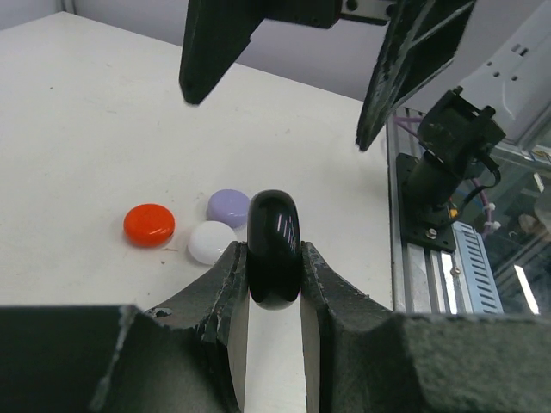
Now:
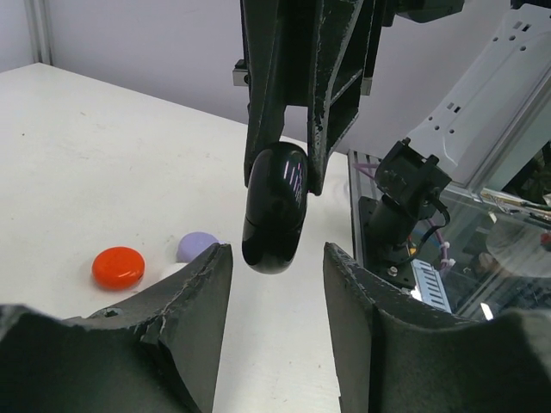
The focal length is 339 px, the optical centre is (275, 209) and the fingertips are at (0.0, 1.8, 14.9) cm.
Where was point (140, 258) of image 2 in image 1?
[170, 215]
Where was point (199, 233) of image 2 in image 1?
[229, 191]
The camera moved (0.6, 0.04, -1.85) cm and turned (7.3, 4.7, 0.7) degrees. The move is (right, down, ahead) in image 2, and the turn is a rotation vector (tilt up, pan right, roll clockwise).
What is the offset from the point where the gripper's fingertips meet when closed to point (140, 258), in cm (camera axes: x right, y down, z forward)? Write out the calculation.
Same point in image 1: (170, 215)
Lens distortion: small
Corrected for the turn = (170, 215) rotated by (-7.3, -4.7, -0.7) degrees = (138, 261)
Disparity in y = 261 - 258 = 3 px, too small to triangulate
Depth by eye ≈ 35.0 cm
Right of the camera ≈ -14.1 cm
Down from the camera ≈ 5.1 cm
From the fingertips = (right, down, depth) - fingertips = (-14.1, 5.1, 35.0) - (0.0, 1.8, 14.9) = (-14.1, 3.3, 20.1) cm
If I closed now, would that point be between the fingertips? no
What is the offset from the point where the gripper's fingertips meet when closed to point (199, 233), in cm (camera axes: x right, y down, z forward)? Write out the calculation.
Same point in image 1: (229, 191)
Lens distortion: small
Corrected for the turn = (229, 191) rotated by (-7.3, -4.7, -0.7) degrees = (200, 235)
Disparity in y = 235 - 233 = 2 px, too small to triangulate
Depth by eye ≈ 40.0 cm
Right of the camera = (x - centre x) · depth / focal length = (199 - 275) · 40.0 / 339 = -9.0 cm
Down from the camera = (y - centre y) · depth / focal length = (233 - 209) · 40.0 / 339 = 2.8 cm
From the fingertips = (right, down, depth) - fingertips = (-9.0, 2.8, 40.0) - (0.0, 1.8, 14.9) = (-9.0, 1.0, 25.1) cm
If I closed now, would that point be between the fingertips? no
